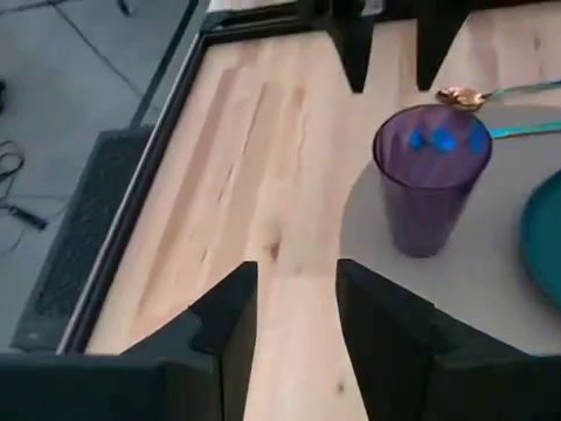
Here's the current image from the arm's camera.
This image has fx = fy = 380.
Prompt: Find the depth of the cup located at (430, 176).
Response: 34.0cm

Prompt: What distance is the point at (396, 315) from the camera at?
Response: 7.2cm

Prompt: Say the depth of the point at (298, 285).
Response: 44.9cm

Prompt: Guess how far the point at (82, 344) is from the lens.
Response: 47.0cm

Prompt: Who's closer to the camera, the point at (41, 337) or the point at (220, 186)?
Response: the point at (220, 186)

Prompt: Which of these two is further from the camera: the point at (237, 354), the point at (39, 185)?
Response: the point at (39, 185)

